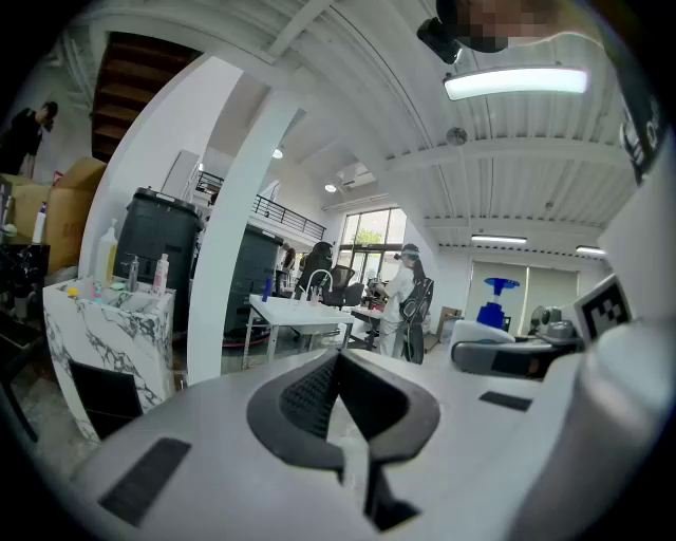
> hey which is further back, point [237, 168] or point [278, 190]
point [278, 190]
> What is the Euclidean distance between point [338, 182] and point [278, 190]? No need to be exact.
about 2.7 metres
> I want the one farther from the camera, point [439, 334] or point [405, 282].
point [439, 334]
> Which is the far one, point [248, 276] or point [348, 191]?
point [348, 191]
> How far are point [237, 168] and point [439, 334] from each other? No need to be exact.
about 5.8 metres
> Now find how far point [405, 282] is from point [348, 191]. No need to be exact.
about 6.8 metres
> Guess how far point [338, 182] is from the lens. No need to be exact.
about 6.7 metres
